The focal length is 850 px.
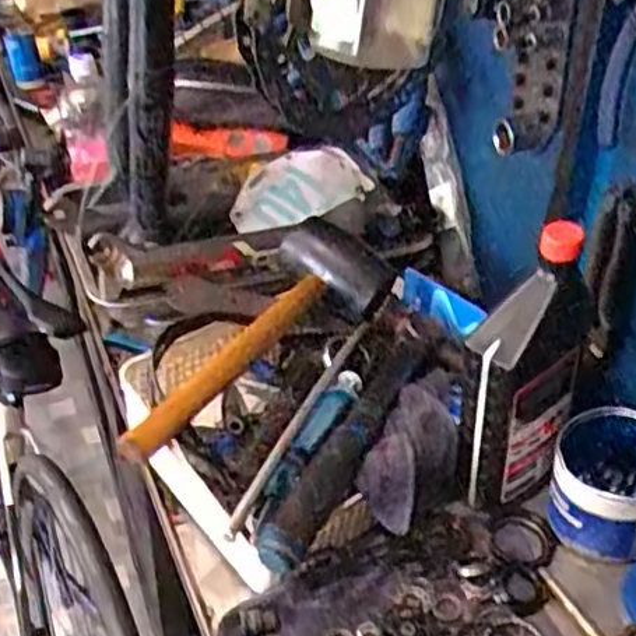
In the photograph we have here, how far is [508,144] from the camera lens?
82.3 cm

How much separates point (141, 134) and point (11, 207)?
437mm

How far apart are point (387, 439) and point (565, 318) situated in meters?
0.172

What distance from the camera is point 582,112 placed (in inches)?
28.80

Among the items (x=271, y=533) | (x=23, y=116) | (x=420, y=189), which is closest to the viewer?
(x=271, y=533)

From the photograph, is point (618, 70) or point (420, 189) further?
point (420, 189)

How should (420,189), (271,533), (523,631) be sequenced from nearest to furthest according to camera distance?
(271,533) → (523,631) → (420,189)

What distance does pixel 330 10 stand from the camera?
1.562 ft

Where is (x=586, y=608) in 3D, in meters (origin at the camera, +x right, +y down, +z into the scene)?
(0.216, 0.233, 0.664)

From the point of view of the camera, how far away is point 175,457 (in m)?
0.685

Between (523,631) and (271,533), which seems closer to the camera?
(271,533)

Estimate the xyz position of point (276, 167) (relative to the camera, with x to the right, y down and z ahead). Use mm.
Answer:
(-49, -176, 1034)

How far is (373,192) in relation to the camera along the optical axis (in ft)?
3.291

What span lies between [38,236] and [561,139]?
0.723m

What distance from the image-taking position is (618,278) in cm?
73.1

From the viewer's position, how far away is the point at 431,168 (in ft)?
3.301

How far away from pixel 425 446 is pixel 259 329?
19.7cm

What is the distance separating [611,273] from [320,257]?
0.906 ft

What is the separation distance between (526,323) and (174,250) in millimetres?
387

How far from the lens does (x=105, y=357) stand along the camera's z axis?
1.014 metres

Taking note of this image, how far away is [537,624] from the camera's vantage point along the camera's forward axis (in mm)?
655

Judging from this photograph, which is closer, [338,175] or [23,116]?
[338,175]

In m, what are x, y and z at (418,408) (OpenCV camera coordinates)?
(0.087, 0.079, 0.735)
